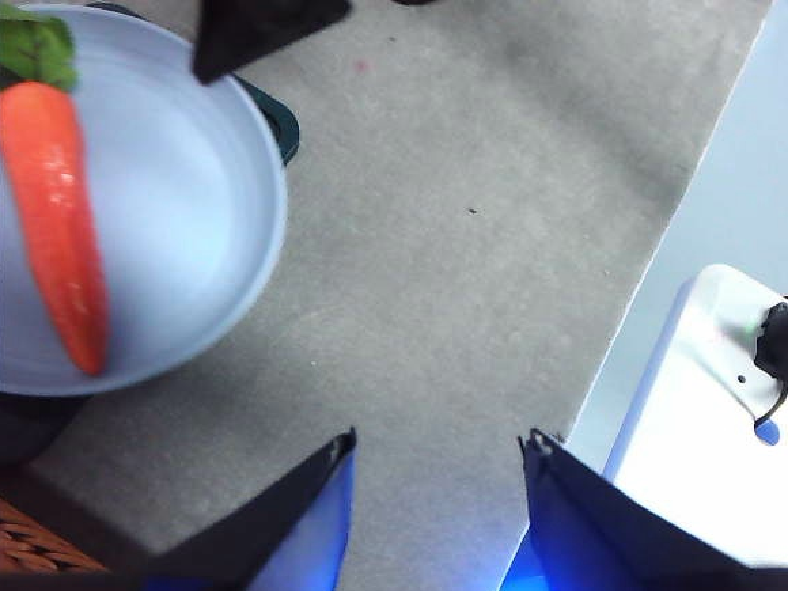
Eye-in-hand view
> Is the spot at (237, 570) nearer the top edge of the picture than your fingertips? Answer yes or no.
No.
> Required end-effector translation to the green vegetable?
Seen from the gripper's frame, the fingertips reach the green vegetable by moving 8.2 inches left, 3.9 inches up and 9.1 inches forward.
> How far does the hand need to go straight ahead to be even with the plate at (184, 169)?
Along where the gripper points, the separation between its tips and the plate is 10.2 inches.
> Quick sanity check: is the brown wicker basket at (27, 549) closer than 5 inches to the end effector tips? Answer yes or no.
No.
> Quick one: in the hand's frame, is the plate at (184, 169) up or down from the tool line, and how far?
For the arm to point straight at the plate at (184, 169), its up/down shift in the gripper frame is 1.2 inches up.
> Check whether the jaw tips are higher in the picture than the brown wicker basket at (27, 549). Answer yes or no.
Yes.
